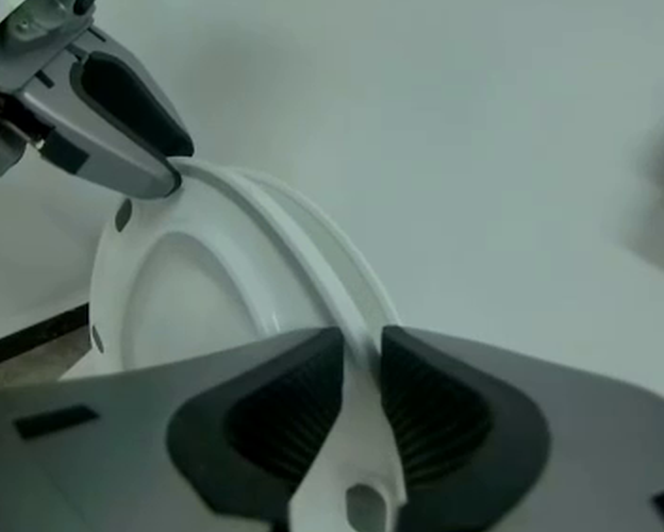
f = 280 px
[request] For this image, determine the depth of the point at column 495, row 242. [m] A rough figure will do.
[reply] 0.37 m
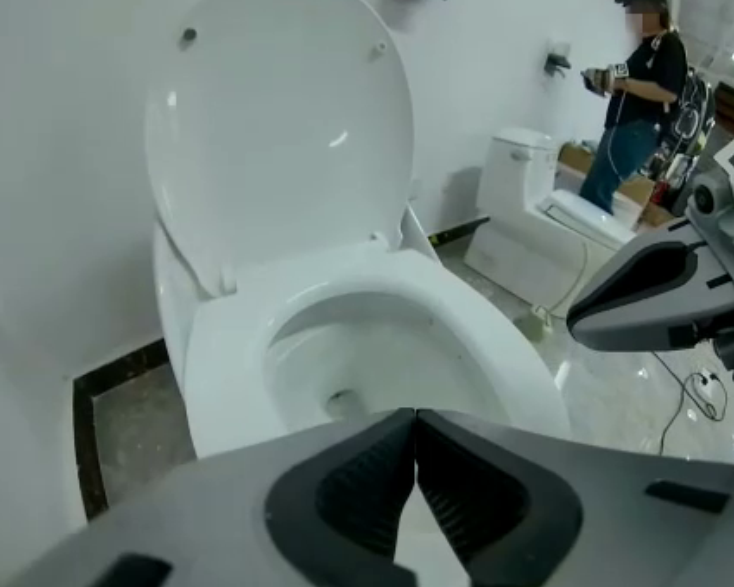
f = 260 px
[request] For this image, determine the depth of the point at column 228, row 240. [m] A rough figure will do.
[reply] 0.33 m
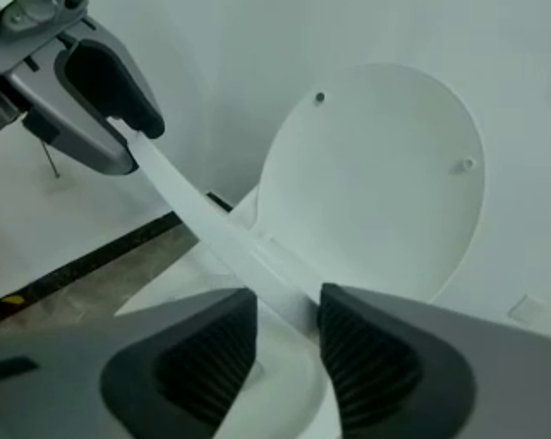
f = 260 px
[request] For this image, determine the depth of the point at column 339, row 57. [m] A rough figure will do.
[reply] 0.59 m
